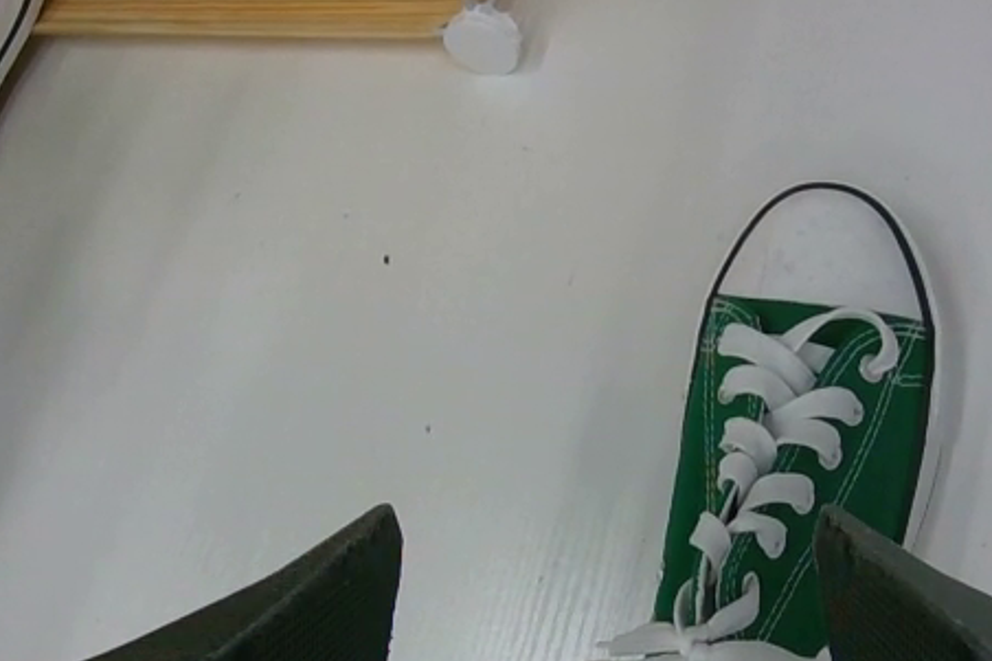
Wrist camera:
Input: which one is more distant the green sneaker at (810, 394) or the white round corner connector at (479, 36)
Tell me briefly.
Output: The white round corner connector, I'd say.
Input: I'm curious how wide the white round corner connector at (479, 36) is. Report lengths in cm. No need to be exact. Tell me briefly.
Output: roughly 4 cm
